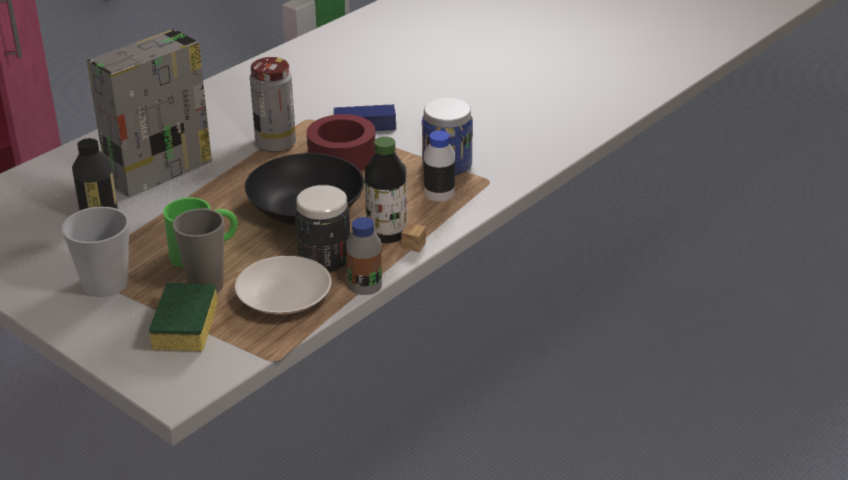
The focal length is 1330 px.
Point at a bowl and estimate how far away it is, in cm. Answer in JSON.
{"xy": [283, 284], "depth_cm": 187.2}
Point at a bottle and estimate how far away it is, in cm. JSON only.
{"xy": [364, 258], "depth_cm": 182.3}
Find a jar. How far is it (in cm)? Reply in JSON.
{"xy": [323, 226], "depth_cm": 185.2}
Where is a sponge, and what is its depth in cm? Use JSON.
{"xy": [183, 317], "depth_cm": 176.1}
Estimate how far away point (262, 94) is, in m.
2.12
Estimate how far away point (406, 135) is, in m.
2.23
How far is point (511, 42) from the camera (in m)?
2.52
